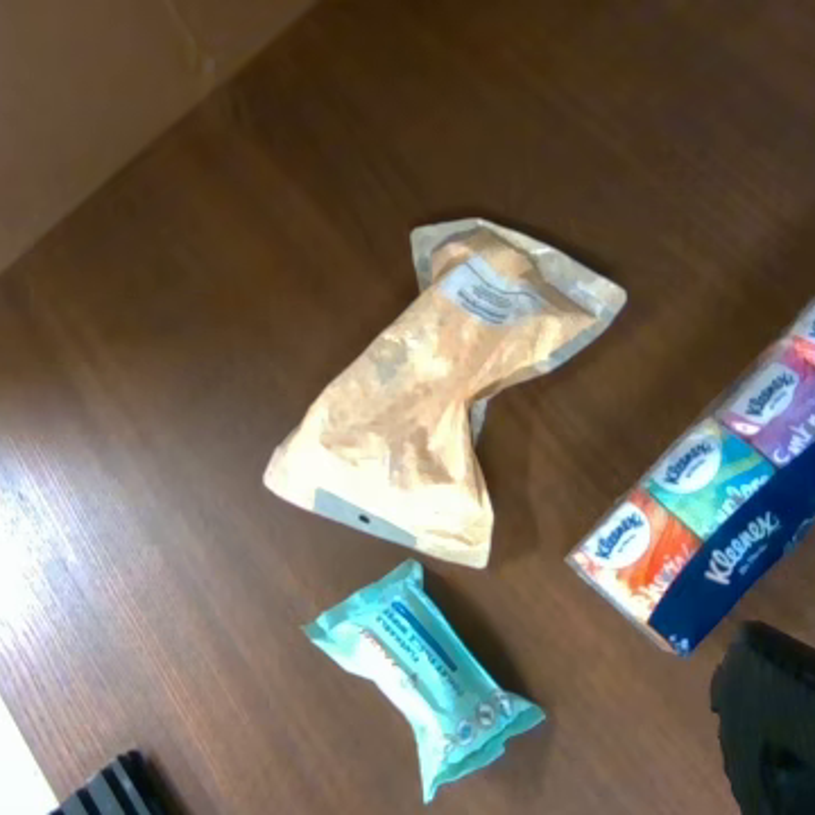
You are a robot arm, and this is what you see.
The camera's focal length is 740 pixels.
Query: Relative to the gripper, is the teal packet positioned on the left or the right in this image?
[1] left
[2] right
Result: 2
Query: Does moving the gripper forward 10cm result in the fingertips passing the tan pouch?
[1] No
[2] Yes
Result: 1
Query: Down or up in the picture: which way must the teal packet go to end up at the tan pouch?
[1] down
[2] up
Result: 2
